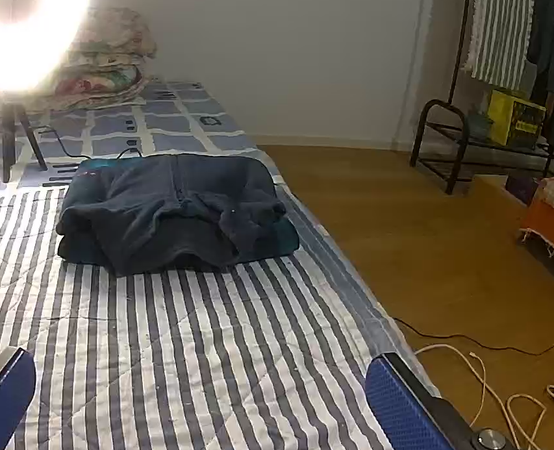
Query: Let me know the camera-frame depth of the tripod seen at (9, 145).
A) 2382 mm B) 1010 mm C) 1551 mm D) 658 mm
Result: D
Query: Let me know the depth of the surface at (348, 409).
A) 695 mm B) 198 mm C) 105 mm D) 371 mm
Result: D
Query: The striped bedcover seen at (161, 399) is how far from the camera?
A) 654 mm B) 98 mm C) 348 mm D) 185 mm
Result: C
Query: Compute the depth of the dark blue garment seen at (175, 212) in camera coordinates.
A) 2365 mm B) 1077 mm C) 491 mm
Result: C
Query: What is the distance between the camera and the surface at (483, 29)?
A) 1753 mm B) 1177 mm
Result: A
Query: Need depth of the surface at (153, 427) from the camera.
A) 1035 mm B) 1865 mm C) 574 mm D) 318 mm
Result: D
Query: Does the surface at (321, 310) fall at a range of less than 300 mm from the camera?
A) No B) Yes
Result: A
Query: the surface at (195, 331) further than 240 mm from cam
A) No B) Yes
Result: B
